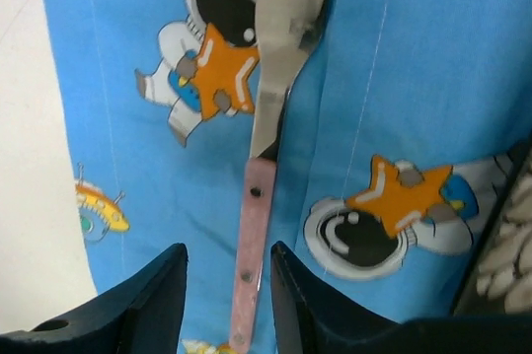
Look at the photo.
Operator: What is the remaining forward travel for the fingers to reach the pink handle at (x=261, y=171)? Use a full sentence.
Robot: The forward offset of the pink handle from the gripper's fingertips along the gripper's axis is 0.024 metres.
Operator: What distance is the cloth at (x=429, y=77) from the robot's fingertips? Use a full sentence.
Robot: The straight-line distance between the gripper tips and the cloth is 0.089 metres.
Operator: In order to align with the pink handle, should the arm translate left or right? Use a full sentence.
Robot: With respect to the fingers, the pink handle is located on the right.
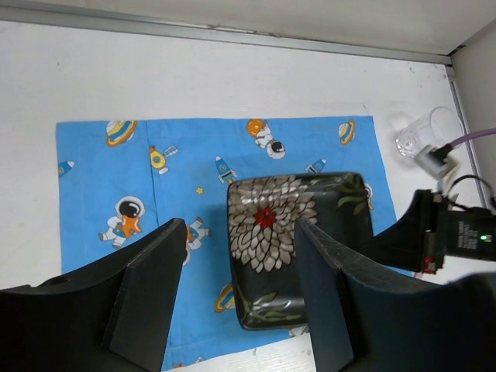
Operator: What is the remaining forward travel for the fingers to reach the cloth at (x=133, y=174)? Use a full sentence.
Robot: The forward offset of the cloth from the gripper's fingertips along the gripper's axis is 0.216 metres.
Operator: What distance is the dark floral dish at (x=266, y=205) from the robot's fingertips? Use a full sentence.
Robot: The straight-line distance between the gripper tips and the dark floral dish is 0.230 metres.
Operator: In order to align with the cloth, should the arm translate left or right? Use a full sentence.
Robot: With respect to the fingers, the cloth is located on the left.
